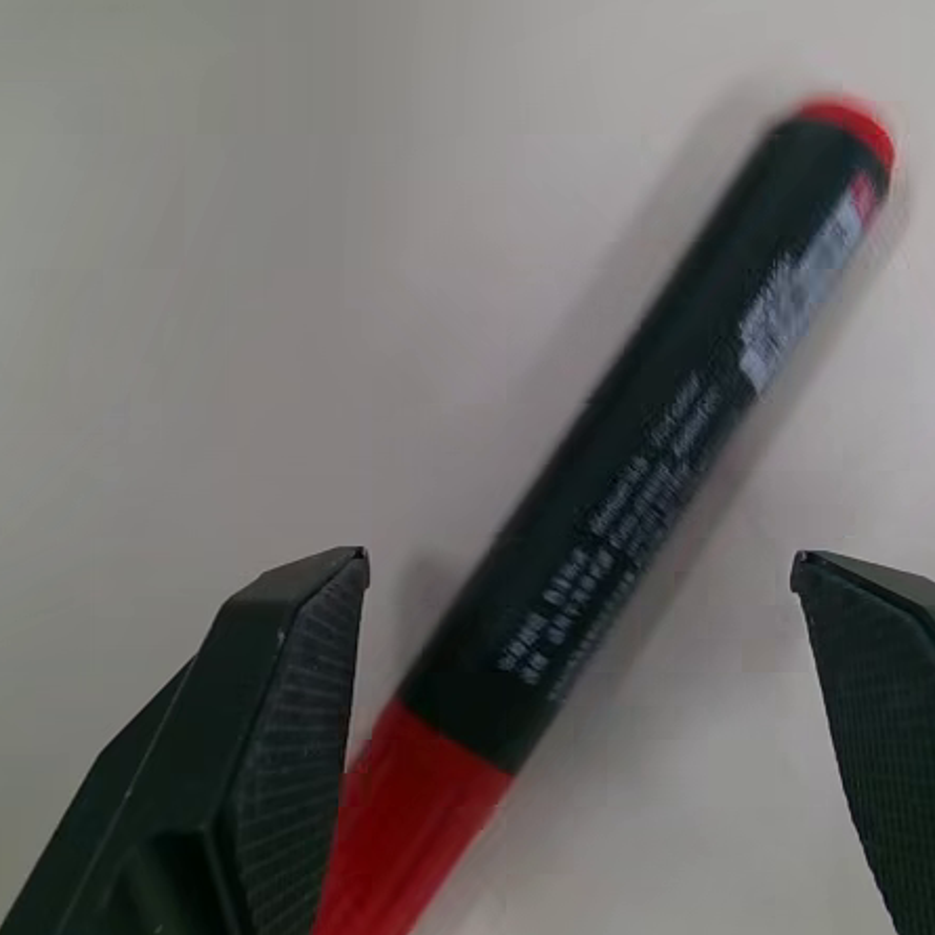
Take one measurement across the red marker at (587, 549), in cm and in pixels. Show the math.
Actual size ≈ 1.9 cm
Opposite edges: (519, 504), (638, 583)
Apparent size = √((638 - 519)² + (583 - 504)²) = 143 px
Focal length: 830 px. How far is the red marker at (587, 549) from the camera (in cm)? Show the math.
Distance from the camera = focal length · actual size / apparent size = 830 · 1.9 / 143 = 11.0 cm
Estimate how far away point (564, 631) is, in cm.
10.6
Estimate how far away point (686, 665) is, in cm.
11.4
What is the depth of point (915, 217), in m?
0.12
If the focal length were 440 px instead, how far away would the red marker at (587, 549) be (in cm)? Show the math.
Distance from the camera = focal length · actual size / apparent size = 440 · 1.9 / 143 = 5.8 cm
